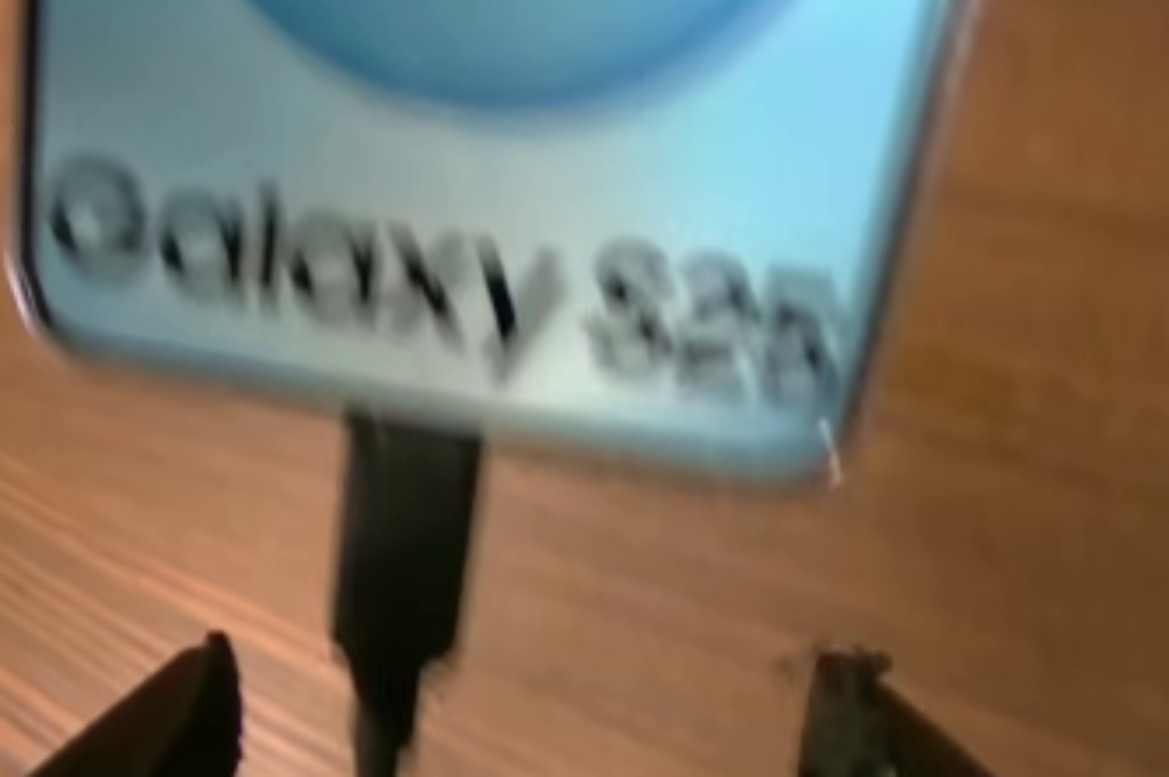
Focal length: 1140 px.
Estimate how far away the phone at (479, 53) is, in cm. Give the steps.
Real span: about 7.0 cm
Edges: (30, 37), (943, 71)
Span in the image = sqrt((943 - 30)^2 + (71 - 37)^2) = 914 px
Distance from the camera = focal length * real span / span in the image = 1140 * 7.0 / 914 = 8.7 cm
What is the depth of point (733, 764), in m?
0.329
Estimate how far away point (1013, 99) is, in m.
0.316
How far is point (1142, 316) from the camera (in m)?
0.296
